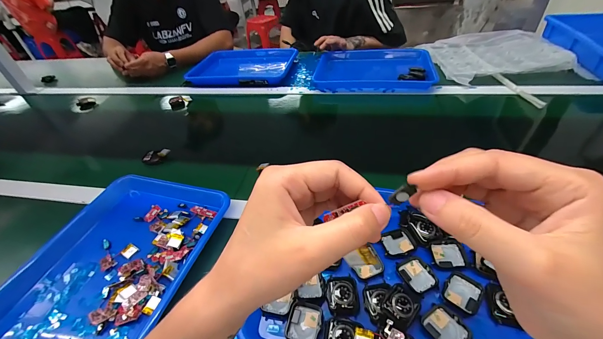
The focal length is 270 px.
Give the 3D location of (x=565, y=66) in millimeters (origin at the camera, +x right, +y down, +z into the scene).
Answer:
(640, -251, 661)

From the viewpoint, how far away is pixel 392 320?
0.29 meters

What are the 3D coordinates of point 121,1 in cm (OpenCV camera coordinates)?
(-73.6, -68.8, 111.4)

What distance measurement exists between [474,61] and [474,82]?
0.07 metres

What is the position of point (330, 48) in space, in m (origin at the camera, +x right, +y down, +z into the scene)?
(0.101, -0.418, 0.938)

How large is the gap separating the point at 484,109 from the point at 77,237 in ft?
7.43

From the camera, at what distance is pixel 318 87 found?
0.76 meters

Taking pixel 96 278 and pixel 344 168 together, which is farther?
pixel 96 278

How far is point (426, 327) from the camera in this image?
0.29m

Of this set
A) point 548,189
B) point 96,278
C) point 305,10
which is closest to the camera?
point 548,189

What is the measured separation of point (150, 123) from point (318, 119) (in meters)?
0.82

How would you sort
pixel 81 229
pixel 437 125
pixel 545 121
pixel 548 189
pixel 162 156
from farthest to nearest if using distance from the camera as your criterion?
pixel 437 125 → pixel 545 121 → pixel 162 156 → pixel 81 229 → pixel 548 189

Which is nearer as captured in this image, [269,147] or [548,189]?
[548,189]

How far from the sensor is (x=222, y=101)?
1.53m

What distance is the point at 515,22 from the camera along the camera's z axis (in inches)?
69.11

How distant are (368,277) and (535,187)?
24.2cm

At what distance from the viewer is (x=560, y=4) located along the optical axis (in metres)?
1.35

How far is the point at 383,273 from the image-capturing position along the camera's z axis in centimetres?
33.8

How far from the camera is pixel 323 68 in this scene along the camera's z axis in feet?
2.79

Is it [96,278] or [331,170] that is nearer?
[331,170]

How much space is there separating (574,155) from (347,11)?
52.10 inches

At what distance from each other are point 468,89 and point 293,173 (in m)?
0.70

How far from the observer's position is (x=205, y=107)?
147.4 cm
